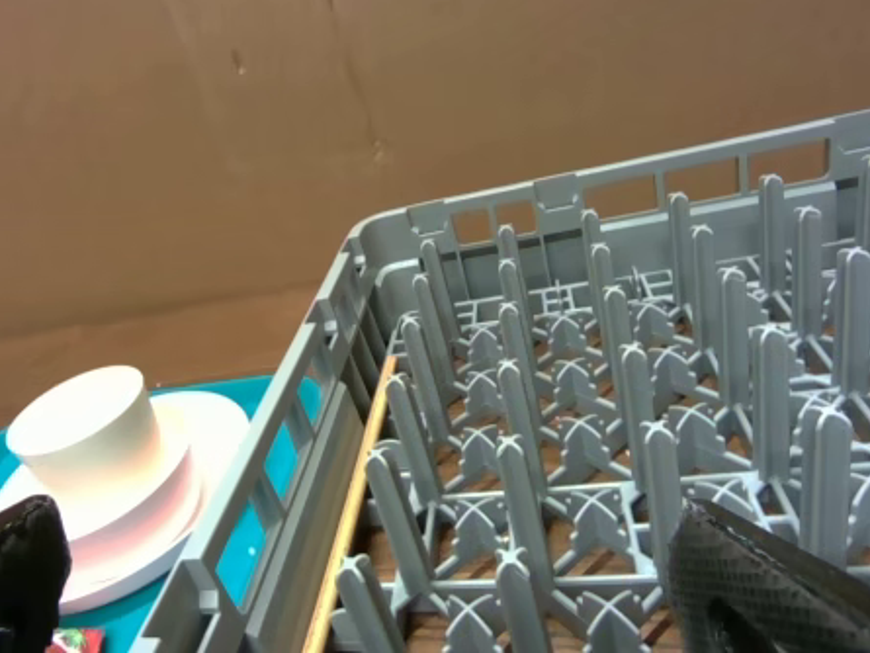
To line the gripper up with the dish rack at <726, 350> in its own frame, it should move 7.2 inches to the right and 3.4 inches down.
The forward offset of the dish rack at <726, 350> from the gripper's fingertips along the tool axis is 8.3 inches.
